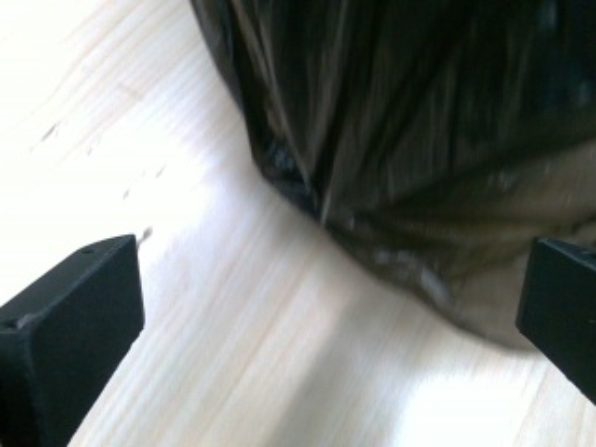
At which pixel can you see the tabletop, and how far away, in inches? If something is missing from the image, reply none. (x=254, y=315), 7.1 inches
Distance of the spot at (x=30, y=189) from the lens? Close to 7.8 inches.
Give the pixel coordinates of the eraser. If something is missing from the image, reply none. none
